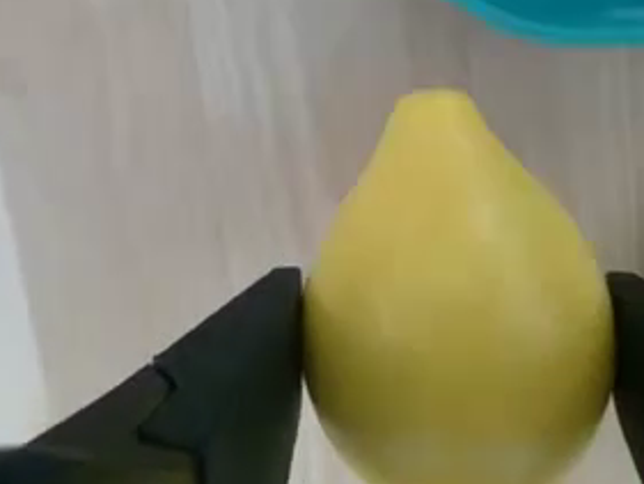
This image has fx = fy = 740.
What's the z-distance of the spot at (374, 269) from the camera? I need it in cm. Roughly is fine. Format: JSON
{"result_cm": 10}

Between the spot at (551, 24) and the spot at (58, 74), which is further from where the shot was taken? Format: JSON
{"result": "spot at (58, 74)"}

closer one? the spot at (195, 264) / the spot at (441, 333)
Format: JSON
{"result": "spot at (441, 333)"}

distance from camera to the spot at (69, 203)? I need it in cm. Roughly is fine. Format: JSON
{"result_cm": 17}

